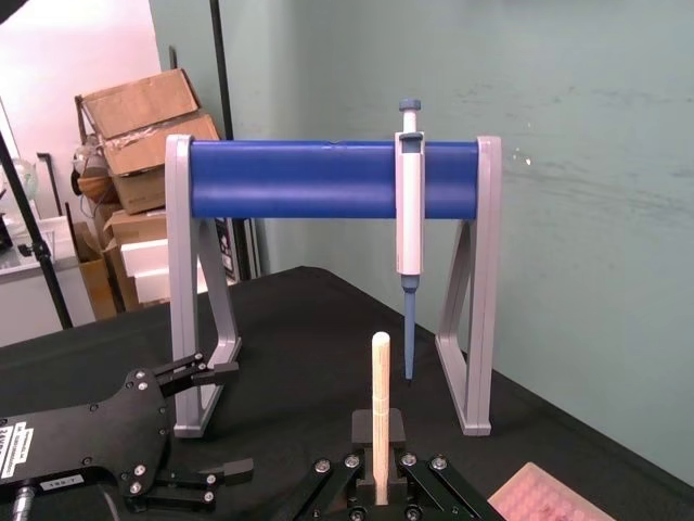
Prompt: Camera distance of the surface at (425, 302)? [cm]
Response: It's roughly 99.2 cm from the lens.

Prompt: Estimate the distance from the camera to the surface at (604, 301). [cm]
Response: Somewhere near 65.9 cm.

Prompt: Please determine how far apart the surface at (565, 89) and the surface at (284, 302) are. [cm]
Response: roughly 53.1 cm

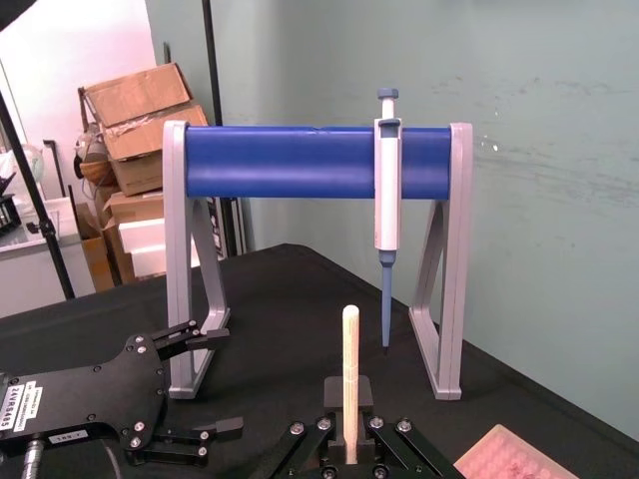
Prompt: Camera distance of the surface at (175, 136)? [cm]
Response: It's roughly 37.1 cm from the lens.

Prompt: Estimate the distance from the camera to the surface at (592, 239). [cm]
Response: Somewhere near 60.5 cm.

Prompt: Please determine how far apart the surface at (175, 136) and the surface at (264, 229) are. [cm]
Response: roughly 122.8 cm

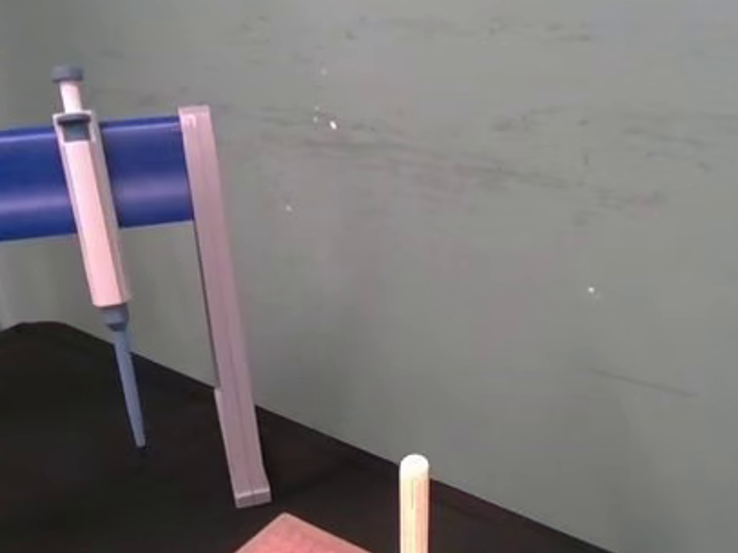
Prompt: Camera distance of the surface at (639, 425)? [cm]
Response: It's roughly 72.3 cm from the lens.

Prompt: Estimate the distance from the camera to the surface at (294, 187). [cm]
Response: Somewhere near 90.9 cm.

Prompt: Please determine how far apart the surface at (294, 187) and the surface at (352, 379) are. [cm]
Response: roughly 26.6 cm

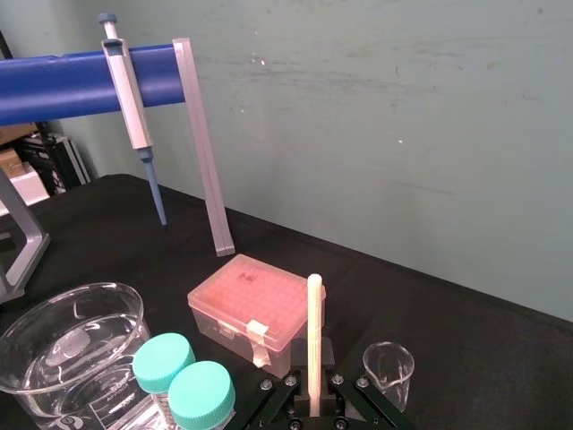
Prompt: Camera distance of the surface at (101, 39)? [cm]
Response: It's roughly 107.7 cm from the lens.

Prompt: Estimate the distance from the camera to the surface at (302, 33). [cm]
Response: Somewhere near 67.9 cm.

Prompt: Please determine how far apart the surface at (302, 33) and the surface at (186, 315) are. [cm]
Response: roughly 56.4 cm

